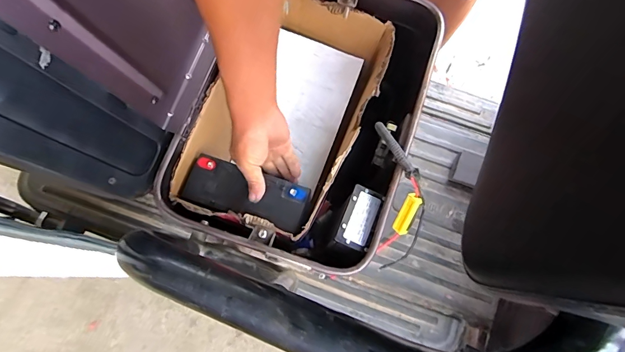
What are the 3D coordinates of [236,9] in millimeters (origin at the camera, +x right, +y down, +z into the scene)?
(-70, -152, 347)

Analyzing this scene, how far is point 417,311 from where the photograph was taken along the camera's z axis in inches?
28.38

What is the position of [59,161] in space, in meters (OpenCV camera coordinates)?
(-0.251, -0.014, 0.378)

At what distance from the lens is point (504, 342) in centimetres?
59.3

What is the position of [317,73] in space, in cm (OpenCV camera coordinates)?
(0.9, -18.2, 67.4)

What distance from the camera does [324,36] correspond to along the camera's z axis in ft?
2.129

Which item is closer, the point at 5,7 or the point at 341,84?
the point at 5,7

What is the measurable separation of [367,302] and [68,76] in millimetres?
598

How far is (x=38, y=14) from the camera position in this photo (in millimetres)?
330

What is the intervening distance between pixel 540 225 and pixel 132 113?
0.418 metres

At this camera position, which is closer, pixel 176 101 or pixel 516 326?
pixel 176 101

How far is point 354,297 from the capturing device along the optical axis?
72.8cm

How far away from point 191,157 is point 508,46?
2.949 feet

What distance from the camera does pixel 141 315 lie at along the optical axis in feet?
2.889

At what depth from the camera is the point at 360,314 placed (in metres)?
0.715

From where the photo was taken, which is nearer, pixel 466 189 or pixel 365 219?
pixel 365 219

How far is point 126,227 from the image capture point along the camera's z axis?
800 mm

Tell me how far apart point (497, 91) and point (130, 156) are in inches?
35.75

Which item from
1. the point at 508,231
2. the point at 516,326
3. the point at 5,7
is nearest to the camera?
the point at 508,231

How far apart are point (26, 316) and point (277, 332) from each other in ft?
3.075

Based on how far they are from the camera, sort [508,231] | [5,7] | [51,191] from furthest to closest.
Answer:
[51,191]
[5,7]
[508,231]

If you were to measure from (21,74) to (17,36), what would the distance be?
3.1cm

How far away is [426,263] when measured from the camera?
2.442ft
